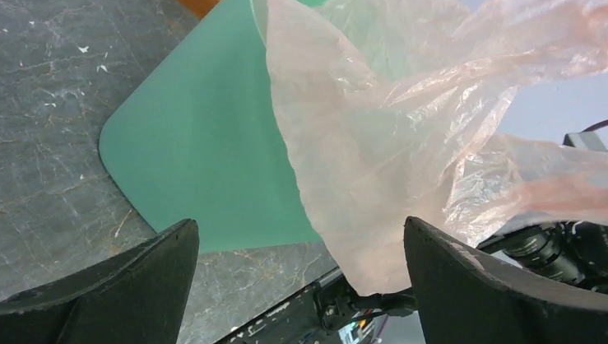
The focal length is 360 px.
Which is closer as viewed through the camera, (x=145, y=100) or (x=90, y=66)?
(x=145, y=100)

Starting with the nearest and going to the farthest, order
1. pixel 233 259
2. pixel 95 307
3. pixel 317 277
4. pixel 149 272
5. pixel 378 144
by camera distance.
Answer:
pixel 95 307 → pixel 149 272 → pixel 378 144 → pixel 233 259 → pixel 317 277

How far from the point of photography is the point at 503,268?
9.0 cm

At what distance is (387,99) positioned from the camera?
172mm

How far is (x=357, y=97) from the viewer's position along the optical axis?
6.78 inches

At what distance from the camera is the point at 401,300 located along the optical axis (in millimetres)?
509

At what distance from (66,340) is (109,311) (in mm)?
15

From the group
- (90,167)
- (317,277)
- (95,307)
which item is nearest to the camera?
(95,307)

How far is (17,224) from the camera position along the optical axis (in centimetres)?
29.5

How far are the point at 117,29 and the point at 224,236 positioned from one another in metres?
0.285

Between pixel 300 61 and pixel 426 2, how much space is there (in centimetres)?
9.5

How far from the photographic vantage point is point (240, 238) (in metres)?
0.302

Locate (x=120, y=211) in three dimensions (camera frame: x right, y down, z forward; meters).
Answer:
(-0.188, 0.040, 0.362)

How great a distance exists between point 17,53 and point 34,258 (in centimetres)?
18.9

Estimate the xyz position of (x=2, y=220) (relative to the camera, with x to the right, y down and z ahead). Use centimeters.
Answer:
(-24.8, 4.0, 28.9)

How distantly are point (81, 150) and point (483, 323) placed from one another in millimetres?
378

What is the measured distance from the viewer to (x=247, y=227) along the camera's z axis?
28.5 centimetres

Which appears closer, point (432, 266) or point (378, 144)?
point (432, 266)

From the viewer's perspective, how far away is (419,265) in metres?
0.128

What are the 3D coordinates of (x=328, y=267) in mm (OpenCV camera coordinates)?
(42, 161, 594)

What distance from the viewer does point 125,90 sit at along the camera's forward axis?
0.401 m

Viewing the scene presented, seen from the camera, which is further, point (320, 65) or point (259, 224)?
point (259, 224)

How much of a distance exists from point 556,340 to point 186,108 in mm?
236
